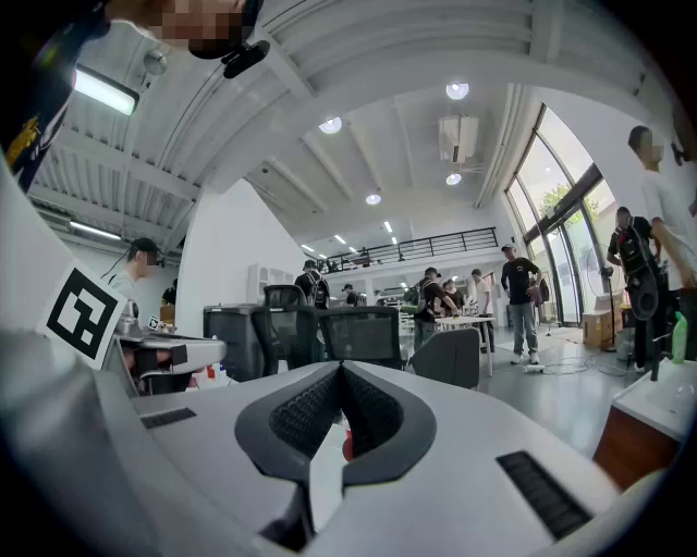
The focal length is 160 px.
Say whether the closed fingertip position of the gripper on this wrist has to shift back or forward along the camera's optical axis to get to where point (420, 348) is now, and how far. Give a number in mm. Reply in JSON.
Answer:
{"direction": "forward", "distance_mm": 729}

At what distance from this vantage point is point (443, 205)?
524.8 centimetres

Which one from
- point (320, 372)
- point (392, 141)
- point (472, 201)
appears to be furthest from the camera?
point (472, 201)

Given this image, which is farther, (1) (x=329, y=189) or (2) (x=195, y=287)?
(1) (x=329, y=189)

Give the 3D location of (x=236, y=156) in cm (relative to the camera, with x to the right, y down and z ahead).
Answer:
(-104.2, -116.1, 116.7)

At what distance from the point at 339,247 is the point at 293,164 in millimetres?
3491

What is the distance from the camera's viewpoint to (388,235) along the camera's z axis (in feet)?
19.96

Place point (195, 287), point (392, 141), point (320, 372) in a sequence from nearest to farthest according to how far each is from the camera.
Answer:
point (320, 372), point (195, 287), point (392, 141)

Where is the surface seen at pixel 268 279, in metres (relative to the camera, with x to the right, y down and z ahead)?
(-1.355, 0.008, 2.677)

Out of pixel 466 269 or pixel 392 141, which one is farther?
pixel 466 269

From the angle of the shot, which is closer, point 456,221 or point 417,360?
point 417,360

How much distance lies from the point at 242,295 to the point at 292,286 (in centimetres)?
178.4

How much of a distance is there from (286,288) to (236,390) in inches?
39.76

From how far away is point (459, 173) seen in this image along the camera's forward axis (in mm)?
4030

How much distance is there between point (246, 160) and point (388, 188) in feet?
17.64

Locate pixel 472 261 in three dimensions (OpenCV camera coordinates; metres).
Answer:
(4.231, -0.576, 4.785)

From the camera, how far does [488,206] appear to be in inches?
186.38

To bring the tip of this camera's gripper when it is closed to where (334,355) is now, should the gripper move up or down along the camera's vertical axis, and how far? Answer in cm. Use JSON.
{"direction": "down", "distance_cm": 43.6}

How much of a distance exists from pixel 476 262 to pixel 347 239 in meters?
4.80

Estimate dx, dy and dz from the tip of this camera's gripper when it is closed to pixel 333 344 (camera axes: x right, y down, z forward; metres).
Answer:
(-0.076, 0.354, 0.869)

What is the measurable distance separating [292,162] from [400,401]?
5.67 metres

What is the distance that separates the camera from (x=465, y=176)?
173.17 inches

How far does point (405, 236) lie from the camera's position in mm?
5876

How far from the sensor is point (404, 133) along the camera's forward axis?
3.27 m

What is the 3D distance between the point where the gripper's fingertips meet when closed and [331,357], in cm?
100.7

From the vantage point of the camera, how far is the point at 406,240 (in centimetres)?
588.1

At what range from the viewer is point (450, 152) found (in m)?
3.21
